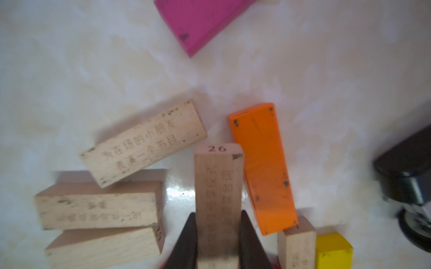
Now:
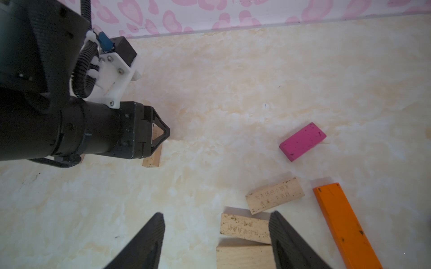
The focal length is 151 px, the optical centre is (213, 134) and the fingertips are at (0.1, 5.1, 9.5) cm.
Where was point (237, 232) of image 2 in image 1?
[79, 222]
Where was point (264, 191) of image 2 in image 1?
[121, 139]
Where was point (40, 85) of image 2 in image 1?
out of view
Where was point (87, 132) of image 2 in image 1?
out of view
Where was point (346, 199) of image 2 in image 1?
[278, 134]
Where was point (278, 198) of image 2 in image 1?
[153, 150]
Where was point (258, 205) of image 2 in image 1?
[111, 169]
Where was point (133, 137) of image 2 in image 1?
out of view
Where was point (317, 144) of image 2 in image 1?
[248, 5]
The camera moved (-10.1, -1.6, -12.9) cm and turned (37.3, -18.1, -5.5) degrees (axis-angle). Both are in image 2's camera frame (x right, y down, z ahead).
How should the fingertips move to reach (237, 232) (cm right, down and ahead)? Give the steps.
Match in image 1: (79, 222)
Lens distortion: small
Without the rotation = (79, 222) rotated by (-37.3, 18.1, 5.5) degrees = (63, 369)
Disparity in x = 63 - 237 = -174 px
Pixels from centre = 63 - 213 = -150 px
Depth = (focal length * move right - pixels from centre * move ahead) / disparity = (151 * (-10.1) - (-150) * (-12.9)) / (-174) = (-1525.1 - 1935) / (-174) = -3460.1 / (-174) = 19.9 cm
Right of the camera ≈ 3.2 cm
Down from the camera ≈ 12.1 cm
From the fingertips = (right, down, depth) - fingertips = (3.2, 12.1, 19.9) - (0.1, 5.1, 9.5) = (3.1, 7.0, 10.4) cm
Would the fingertips close on that exact spot? no
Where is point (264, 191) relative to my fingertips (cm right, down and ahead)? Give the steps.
Match in image 1: (121, 139)
Lens distortion: small
Without the rotation = (121, 139) rotated by (-37.3, 18.1, 5.5) degrees = (160, 239)
Disparity in x = 160 - 264 = -104 px
Pixels from centre = 160 - 213 = -53 px
Depth = (focal length * move right - pixels from centre * move ahead) / disparity = (151 * (-10.1) - (-53) * (-12.9)) / (-104) = (-1525.1 - 683.7) / (-104) = -2208.8 / (-104) = 21.2 cm
Right of the camera ≈ 7.1 cm
Down from the camera ≈ 7.4 cm
From the fingertips = (right, down, depth) - fingertips = (7.1, 7.4, 21.2) - (0.1, 5.1, 9.5) = (7.0, 2.3, 11.7) cm
Would the fingertips close on that exact spot? no
